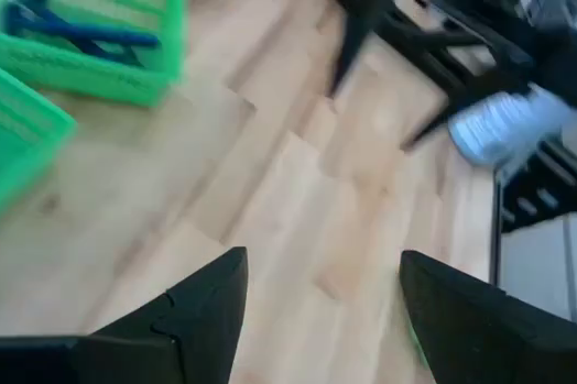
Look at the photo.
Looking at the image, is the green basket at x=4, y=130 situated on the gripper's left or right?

For the green basket at x=4, y=130, it's left.

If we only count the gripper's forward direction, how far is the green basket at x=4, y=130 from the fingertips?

It's 0.160 m.

